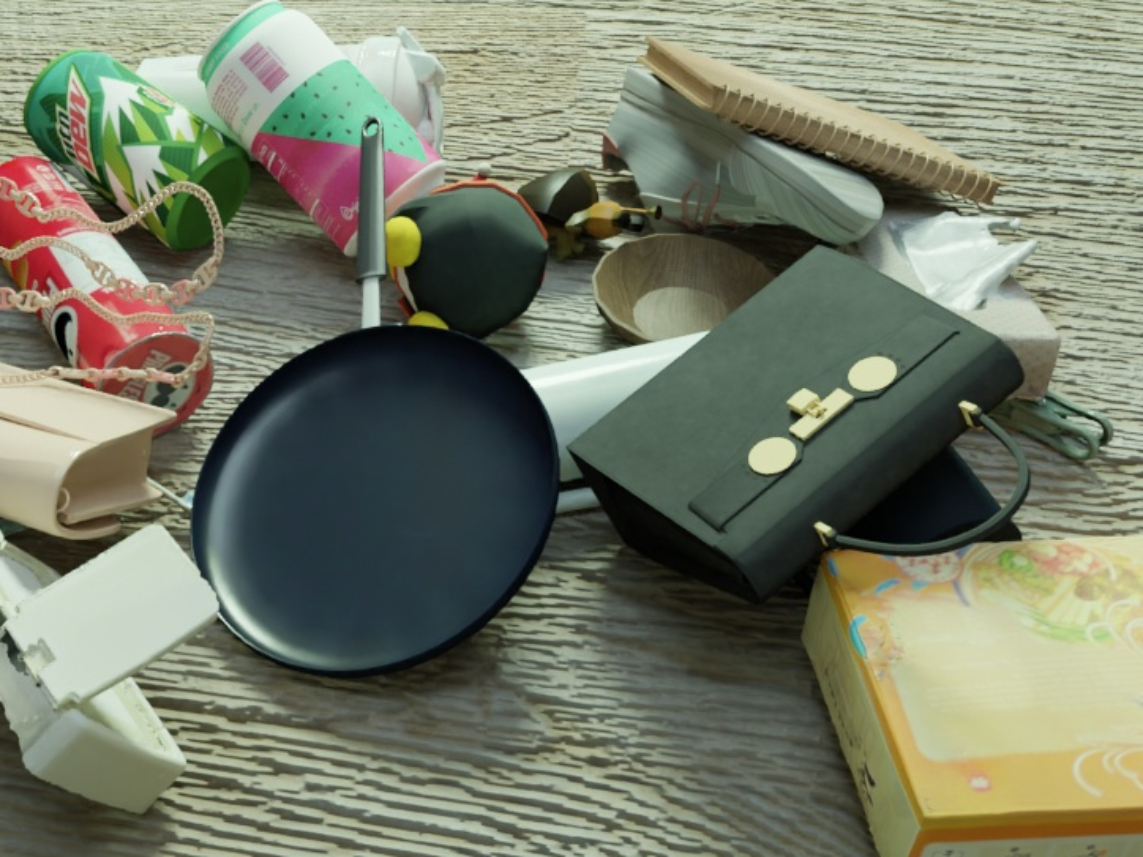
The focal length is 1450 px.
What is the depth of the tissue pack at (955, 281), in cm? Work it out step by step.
Opposite edges: (882, 215), (1055, 366)
Physical size ≈ 13.8 cm
Apparent size = √((1055 - 882)² + (366 - 215)²) = 230 px
Depth = focal length · physical size / apparent size = 1450 · 13.8 / 230 = 87.0 cm
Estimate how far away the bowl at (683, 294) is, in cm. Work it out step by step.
Opposite edges: (597, 307), (774, 273)
Physical size ≈ 11.2 cm
Apparent size = √((774 - 597)² + (307 - 273)²) = 180 px
Depth = focal length · physical size / apparent size = 1450 · 11.2 / 180 = 90.2 cm
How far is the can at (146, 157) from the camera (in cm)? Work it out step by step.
Opposite edges: (38, 75), (233, 218)
Physical size ≈ 16.3 cm
Apparent size = √((233 - 38)² + (218 - 75)²) = 242 px
Depth = focal length · physical size / apparent size = 1450 · 16.3 / 242 = 97.7 cm
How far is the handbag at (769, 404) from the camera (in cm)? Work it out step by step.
Opposite edges: (663, 565), (967, 320)
Physical size ≈ 18.4 cm
Apparent size = √((967 - 663)² + (565 - 320)²) = 390 px
Depth = focal length · physical size / apparent size = 1450 · 18.4 / 390 = 68.4 cm
